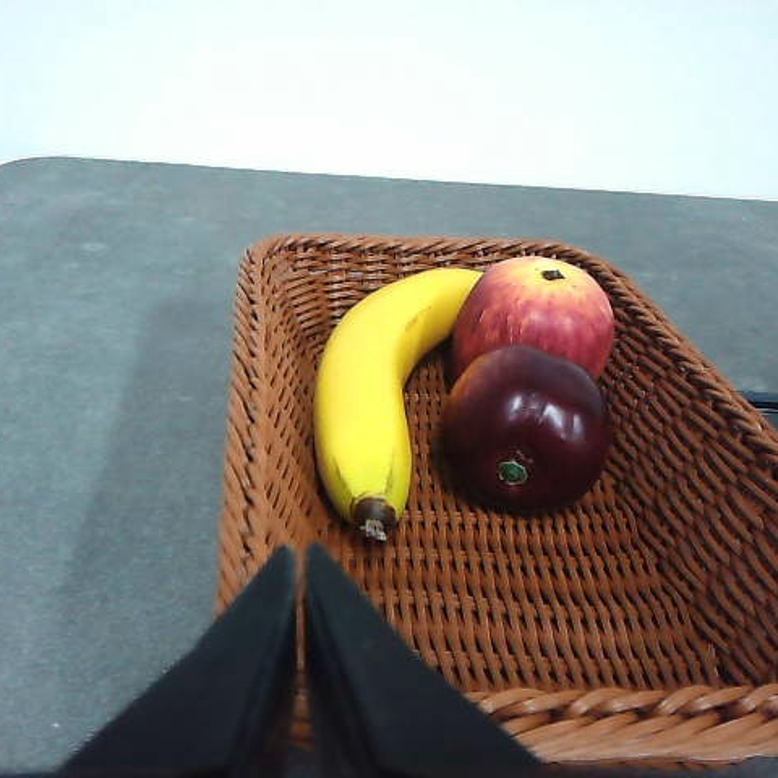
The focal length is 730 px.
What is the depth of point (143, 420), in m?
0.35
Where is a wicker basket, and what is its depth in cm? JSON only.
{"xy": [273, 423], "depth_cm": 26.5}
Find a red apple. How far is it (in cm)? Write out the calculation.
Pixel: (535, 308)
Endpoints: (459, 315), (613, 317)
Apparent span = sqrt((613 - 459)^2 + (317 - 315)^2) = 154 px
Actual span: about 6.6 cm
Depth = focal length * actual span / apparent span = 730 * 6.6 / 154 = 31.3 cm
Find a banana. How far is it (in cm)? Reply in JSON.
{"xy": [370, 399], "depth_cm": 28.6}
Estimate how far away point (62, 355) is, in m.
0.39
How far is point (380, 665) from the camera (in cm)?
8.4
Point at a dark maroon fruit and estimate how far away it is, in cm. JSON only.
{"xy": [525, 427], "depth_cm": 27.0}
